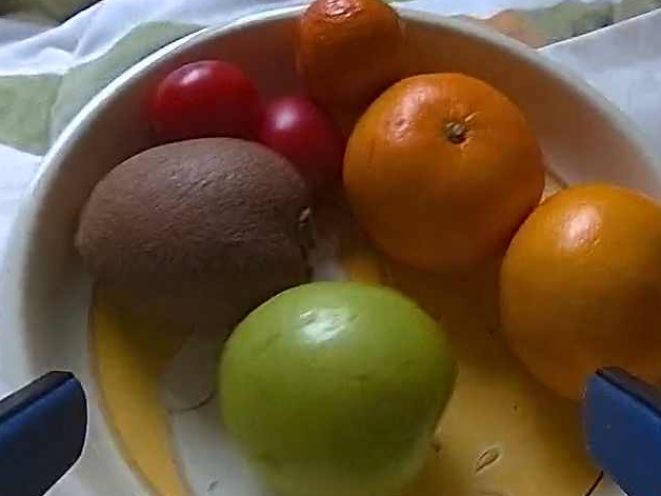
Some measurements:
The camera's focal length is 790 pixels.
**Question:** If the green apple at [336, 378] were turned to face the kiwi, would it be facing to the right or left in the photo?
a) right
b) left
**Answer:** b)

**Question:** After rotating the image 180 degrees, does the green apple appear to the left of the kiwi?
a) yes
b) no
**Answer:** a)

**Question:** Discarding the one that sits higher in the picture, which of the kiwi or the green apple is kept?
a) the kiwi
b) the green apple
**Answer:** b)

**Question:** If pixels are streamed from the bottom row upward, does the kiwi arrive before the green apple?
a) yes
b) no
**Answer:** b)

